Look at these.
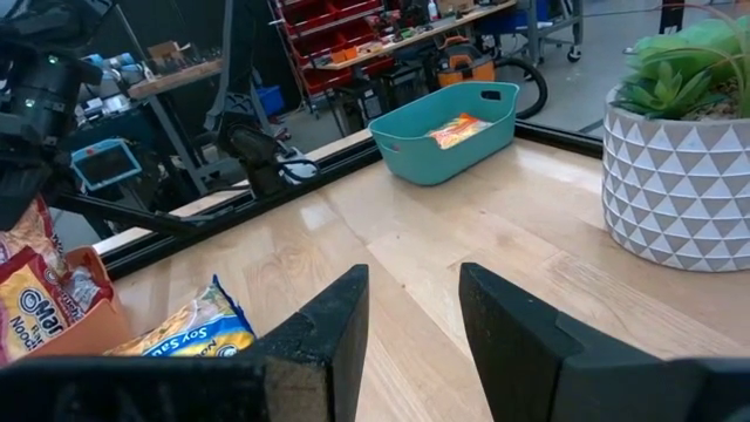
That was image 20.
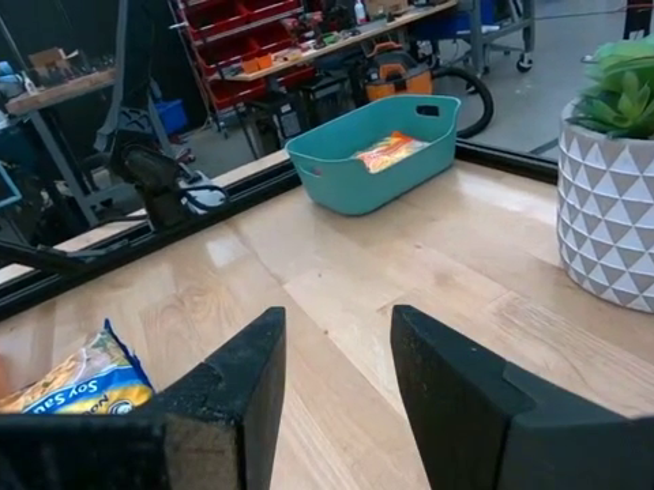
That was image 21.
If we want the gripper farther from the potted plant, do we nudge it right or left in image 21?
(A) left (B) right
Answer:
A
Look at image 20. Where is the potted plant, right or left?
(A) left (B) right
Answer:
B
